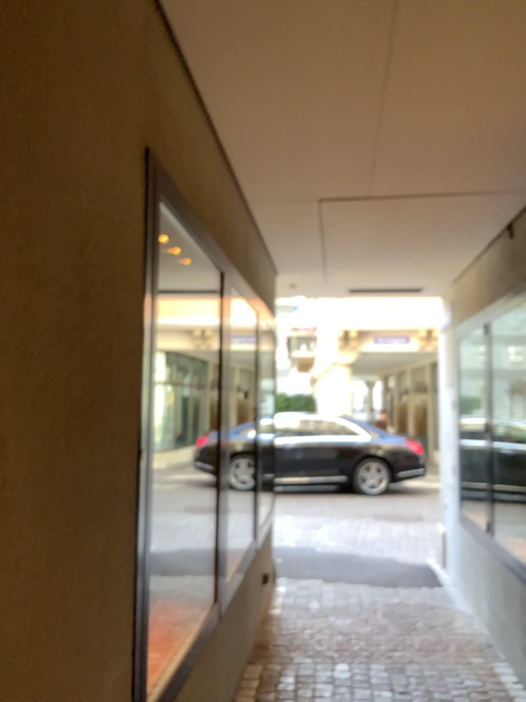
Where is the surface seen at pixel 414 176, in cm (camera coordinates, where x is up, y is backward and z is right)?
(83, -324, 72)

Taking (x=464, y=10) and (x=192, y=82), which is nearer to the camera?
(x=464, y=10)

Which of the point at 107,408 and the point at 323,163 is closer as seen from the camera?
the point at 107,408

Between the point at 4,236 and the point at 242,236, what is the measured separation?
2.59 metres

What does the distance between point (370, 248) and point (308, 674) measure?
283 cm

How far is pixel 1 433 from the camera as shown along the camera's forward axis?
104cm

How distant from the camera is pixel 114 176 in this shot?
5.09ft

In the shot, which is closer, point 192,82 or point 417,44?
point 417,44

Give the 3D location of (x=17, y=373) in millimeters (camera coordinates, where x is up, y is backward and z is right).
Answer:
(-37, -1089, -397)

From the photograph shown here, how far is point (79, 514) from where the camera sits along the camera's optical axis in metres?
1.35

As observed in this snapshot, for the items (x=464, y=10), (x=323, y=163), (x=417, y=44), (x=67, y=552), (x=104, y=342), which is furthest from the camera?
(x=323, y=163)

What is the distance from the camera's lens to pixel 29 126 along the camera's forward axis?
1127 millimetres

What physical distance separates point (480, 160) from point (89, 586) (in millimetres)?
2480

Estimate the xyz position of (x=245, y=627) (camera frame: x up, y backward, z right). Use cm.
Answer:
(-152, -372, -10)

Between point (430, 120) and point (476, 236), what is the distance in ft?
6.36

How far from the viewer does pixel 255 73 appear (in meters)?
2.25

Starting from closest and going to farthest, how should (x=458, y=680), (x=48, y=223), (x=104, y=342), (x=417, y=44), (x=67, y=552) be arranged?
(x=48, y=223), (x=67, y=552), (x=104, y=342), (x=417, y=44), (x=458, y=680)

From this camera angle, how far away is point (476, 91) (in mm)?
2360

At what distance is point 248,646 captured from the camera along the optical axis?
3.73 meters

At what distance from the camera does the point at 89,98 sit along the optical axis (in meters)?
1.39

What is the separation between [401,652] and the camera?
404cm

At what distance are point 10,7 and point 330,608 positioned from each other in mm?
4466

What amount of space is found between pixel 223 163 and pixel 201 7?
3.86 feet
